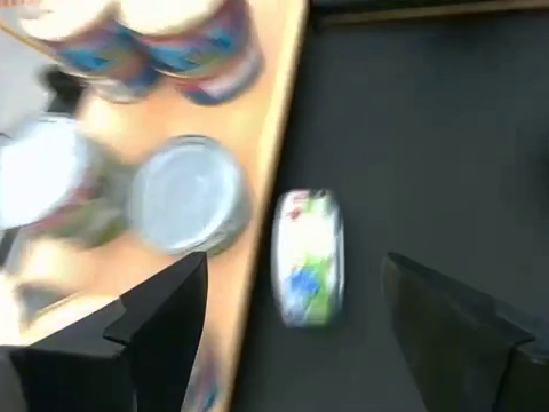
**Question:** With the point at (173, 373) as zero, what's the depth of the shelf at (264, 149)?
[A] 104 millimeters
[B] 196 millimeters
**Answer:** B

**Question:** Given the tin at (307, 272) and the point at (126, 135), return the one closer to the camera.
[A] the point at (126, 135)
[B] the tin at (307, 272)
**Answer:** B

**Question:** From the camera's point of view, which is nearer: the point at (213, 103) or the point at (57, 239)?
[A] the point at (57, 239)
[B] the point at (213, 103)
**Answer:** A

